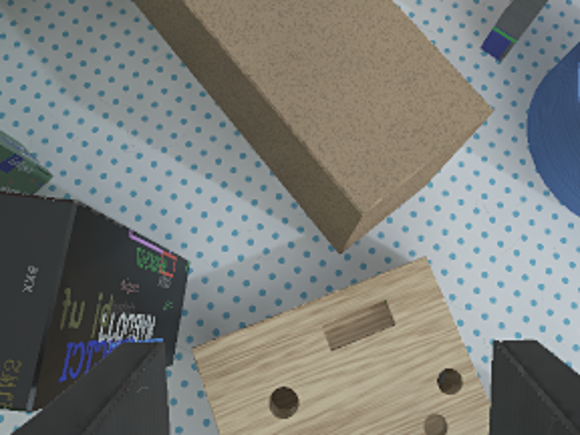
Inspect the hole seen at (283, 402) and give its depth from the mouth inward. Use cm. 2.1
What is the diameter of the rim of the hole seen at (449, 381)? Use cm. 1.1
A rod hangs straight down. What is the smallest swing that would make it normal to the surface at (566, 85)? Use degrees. 90
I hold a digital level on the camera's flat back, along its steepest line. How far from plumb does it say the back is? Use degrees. 78
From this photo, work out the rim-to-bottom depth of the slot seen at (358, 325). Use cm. 0.6
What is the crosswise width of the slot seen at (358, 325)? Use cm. 1.1
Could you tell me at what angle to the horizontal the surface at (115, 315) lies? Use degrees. 90
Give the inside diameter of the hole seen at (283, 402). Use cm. 1.2
